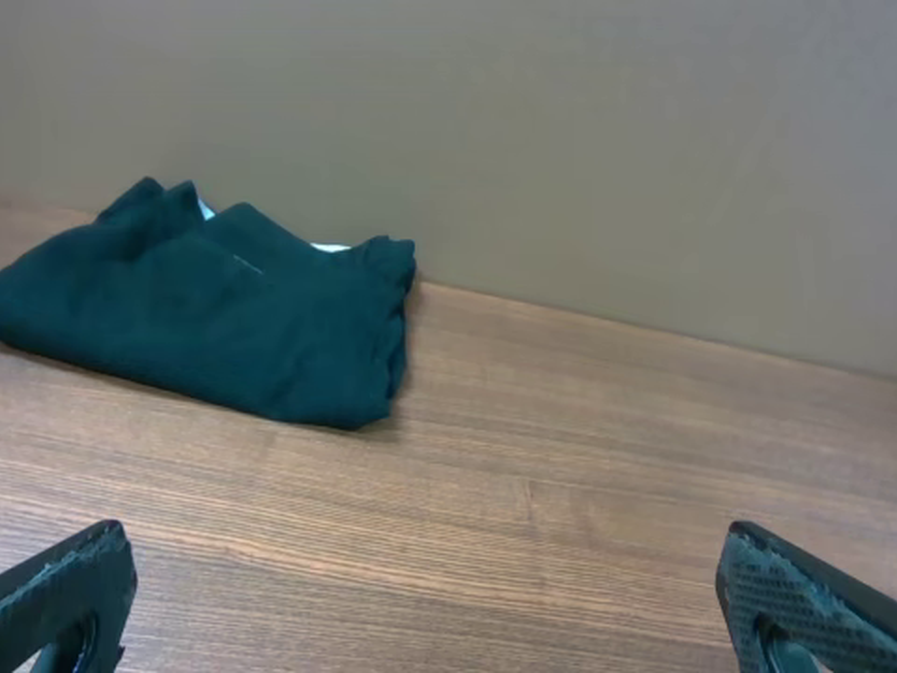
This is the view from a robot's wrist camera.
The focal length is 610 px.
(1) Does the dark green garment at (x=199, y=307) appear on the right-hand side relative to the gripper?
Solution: No
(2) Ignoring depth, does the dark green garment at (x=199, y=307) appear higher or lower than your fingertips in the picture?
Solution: Higher
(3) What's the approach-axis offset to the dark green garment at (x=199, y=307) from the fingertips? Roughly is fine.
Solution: ~13 inches
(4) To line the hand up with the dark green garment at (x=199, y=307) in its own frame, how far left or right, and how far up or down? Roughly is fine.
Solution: Left: 7 inches, down: 4 inches
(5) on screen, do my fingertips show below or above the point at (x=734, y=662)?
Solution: Above
